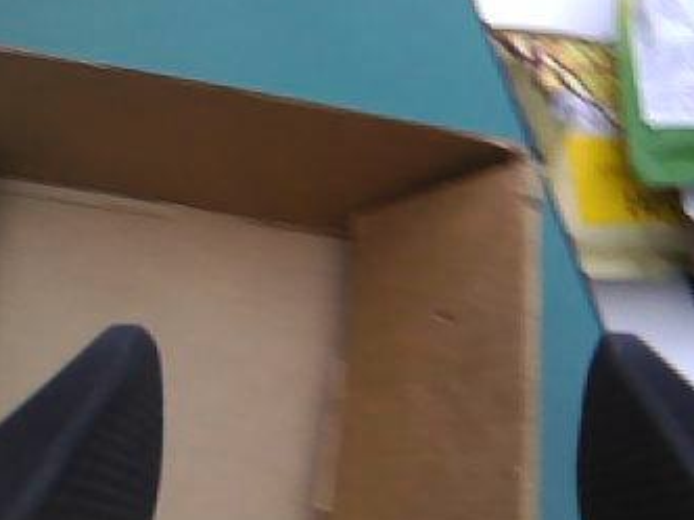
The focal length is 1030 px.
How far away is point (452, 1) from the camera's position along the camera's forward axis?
0.51 m

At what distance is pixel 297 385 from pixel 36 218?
5.26 inches

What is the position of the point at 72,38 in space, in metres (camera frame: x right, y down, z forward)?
(-0.129, -0.104, 0.479)

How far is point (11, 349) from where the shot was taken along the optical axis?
0.43m

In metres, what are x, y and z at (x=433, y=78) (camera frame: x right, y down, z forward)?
(0.042, -0.088, 0.492)

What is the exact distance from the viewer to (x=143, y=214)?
458 millimetres

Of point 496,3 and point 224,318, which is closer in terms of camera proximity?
point 224,318

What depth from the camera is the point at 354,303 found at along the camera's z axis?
44.8 centimetres

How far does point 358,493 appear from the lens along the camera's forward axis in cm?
41.2

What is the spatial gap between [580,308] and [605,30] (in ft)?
0.72

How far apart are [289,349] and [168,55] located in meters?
0.15

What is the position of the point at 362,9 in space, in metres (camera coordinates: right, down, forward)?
(0.008, -0.124, 0.501)

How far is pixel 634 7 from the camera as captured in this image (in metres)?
0.53

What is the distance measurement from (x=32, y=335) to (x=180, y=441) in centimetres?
7.6

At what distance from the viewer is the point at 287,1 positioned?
19.61 inches

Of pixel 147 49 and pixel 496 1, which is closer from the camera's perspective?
pixel 147 49

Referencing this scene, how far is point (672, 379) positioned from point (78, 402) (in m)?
0.06

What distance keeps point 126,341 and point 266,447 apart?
0.33 metres

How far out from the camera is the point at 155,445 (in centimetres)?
12.0

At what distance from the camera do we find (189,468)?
0.43m

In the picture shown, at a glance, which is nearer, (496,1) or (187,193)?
(187,193)
